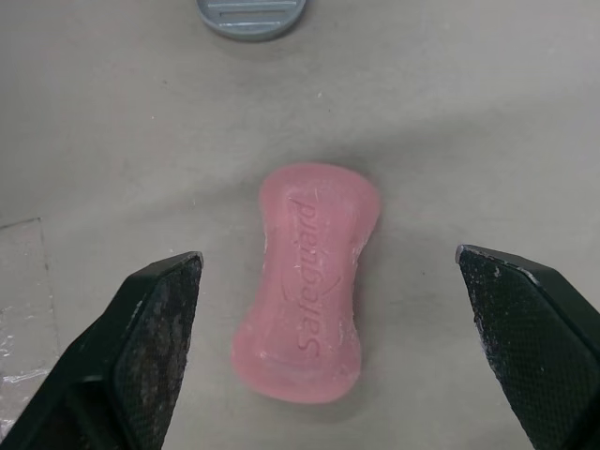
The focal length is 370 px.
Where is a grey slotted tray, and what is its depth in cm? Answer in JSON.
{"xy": [240, 19], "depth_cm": 17.5}
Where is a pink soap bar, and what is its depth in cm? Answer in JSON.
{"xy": [296, 346], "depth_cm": 12.7}
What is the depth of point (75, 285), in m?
0.152
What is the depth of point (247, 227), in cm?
15.5
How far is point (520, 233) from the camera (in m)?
0.156
